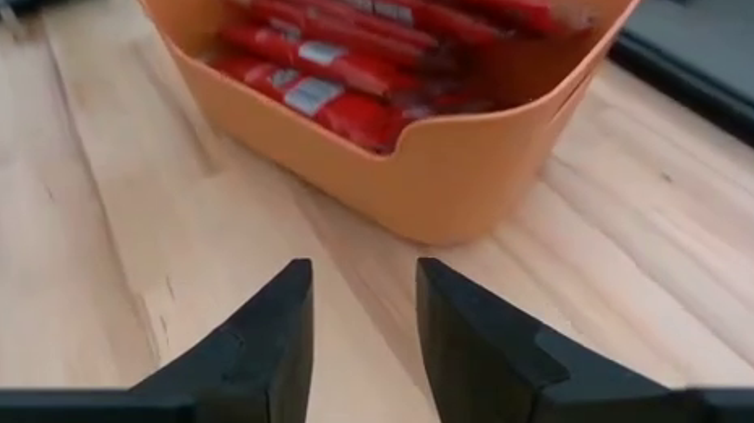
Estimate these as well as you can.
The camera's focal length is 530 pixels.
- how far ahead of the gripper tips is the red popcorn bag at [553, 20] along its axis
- 0.162 m
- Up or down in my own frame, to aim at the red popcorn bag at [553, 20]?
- Up
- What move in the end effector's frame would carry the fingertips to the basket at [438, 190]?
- Right: 0.045 m / down: 0.034 m / forward: 0.139 m
